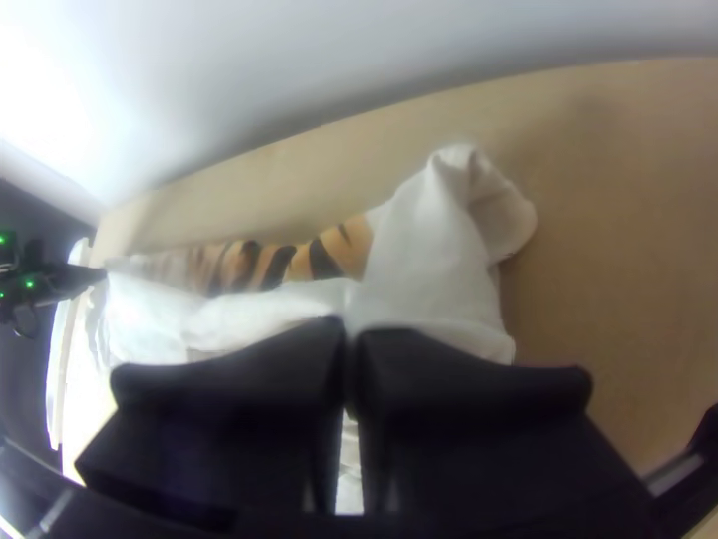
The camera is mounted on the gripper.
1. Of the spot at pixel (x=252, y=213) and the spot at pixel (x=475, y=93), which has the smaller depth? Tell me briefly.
It's the spot at pixel (x=475, y=93).
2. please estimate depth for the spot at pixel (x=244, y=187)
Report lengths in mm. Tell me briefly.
Approximately 332 mm.
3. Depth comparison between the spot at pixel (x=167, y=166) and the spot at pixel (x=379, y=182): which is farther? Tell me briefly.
The farther one is the spot at pixel (x=167, y=166).
